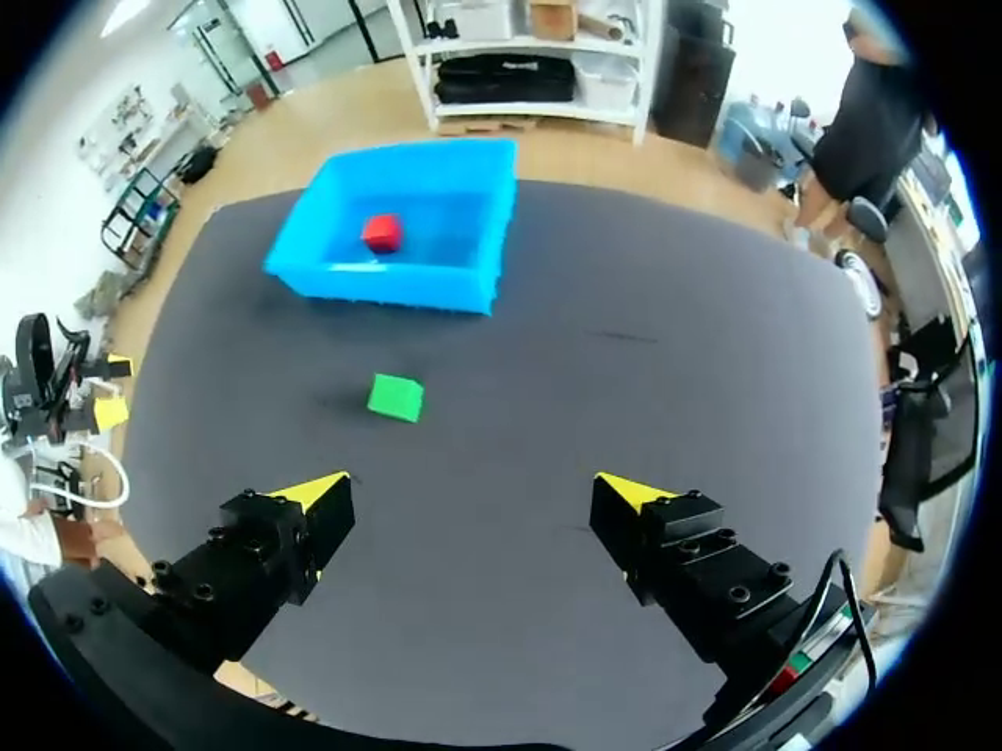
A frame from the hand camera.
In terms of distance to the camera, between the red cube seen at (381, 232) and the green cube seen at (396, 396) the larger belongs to the red cube.
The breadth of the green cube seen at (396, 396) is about 41mm.
